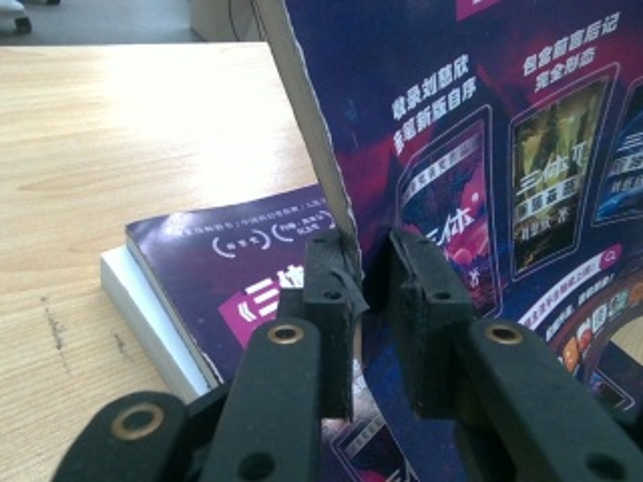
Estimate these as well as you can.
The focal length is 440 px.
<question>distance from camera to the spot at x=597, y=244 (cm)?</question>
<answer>17.4 centimetres.</answer>
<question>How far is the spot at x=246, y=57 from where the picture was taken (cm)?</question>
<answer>44.1 centimetres.</answer>
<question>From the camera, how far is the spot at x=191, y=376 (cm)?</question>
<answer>16.0 centimetres.</answer>
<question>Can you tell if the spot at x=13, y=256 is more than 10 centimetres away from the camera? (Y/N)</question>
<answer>Y.</answer>
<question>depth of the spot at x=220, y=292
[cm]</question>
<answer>18.2 centimetres.</answer>
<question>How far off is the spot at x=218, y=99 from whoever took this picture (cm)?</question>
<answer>36.5 centimetres.</answer>
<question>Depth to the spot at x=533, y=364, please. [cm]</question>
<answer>6.2 centimetres.</answer>
